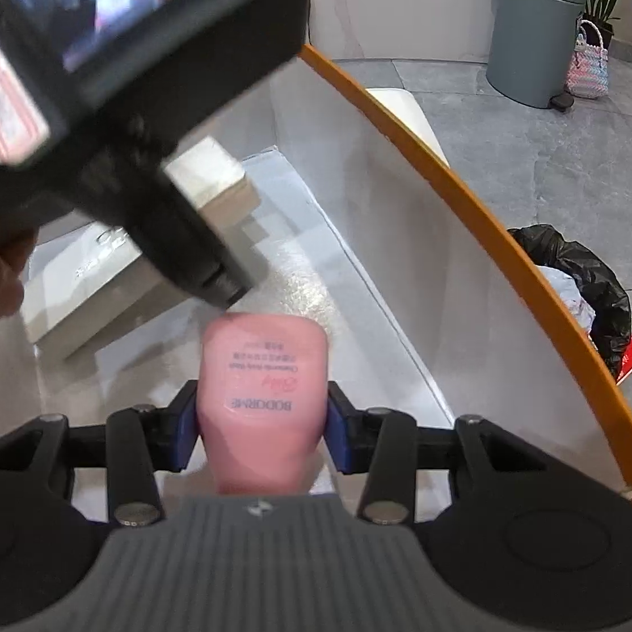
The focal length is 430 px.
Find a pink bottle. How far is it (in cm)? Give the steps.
Pixel: (261, 379)
Endpoints: (196, 402), (326, 405)
Size in the image = √((326 − 196)² + (405 − 402)²) = 130 px
Real size ≈ 3.5 cm
Depth = focal length × real size / size in the image = 430 × 3.5 / 130 = 11.6 cm
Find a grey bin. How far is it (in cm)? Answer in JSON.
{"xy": [534, 30], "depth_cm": 75.5}
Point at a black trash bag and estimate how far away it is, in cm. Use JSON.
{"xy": [576, 272], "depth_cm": 37.1}
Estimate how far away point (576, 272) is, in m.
0.37
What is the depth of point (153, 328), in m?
0.24
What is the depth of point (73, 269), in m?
0.23
